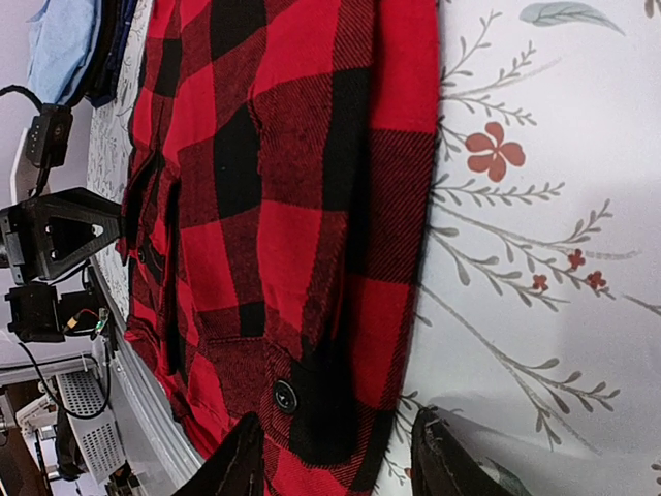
Question: By what amount is the point at (104, 278) deeper than the flannel seen at (279, 207)? Give it in cm. Number only.
Answer: 33.2

Question: am i right that the point at (369, 196) is further from camera than the point at (132, 337)
Answer: no

Question: depth of the point at (258, 306) relative to the point at (538, 278), how much more
Give it in cm. Number only.
Answer: 6.2

Question: I need the actual distance from the flannel seen at (279, 207) to the point at (258, 306), not the on-screen one. Give it in cm. Number only.
Answer: 4.7

Question: Q: distance between the point at (288, 189) and the point at (132, 337)? Give it in cm. Number only.
Answer: 24.7

Question: Work out how far the point at (287, 123) is from the camera's viewpoint. Give it in cm. Number only.
Answer: 10.3

